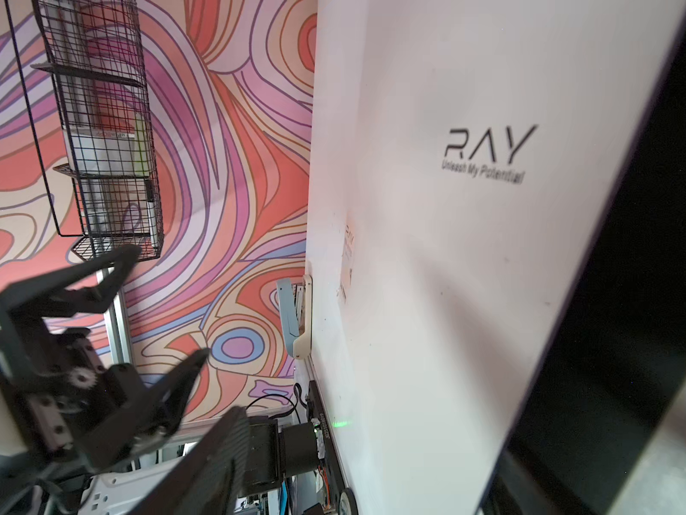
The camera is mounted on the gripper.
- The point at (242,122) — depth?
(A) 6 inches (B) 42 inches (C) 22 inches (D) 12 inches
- C
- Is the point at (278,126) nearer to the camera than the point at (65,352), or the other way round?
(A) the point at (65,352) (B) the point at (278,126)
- A
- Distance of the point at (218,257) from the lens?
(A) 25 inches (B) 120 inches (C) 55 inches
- A
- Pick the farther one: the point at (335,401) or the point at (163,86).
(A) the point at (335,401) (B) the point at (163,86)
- B
